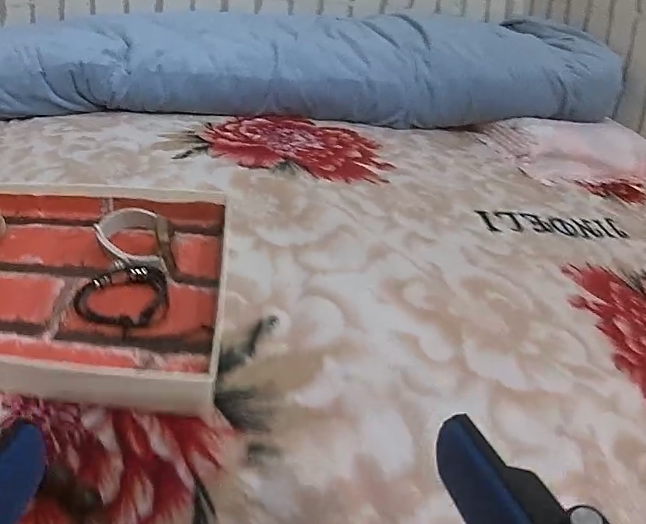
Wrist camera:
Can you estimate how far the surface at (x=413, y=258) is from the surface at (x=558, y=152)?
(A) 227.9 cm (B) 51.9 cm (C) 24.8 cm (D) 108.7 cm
(B) 51.9 cm
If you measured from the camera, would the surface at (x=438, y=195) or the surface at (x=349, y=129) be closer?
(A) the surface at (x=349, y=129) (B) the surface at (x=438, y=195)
(B) the surface at (x=438, y=195)
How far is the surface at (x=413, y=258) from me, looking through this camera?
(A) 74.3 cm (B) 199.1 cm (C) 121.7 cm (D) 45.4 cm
(D) 45.4 cm
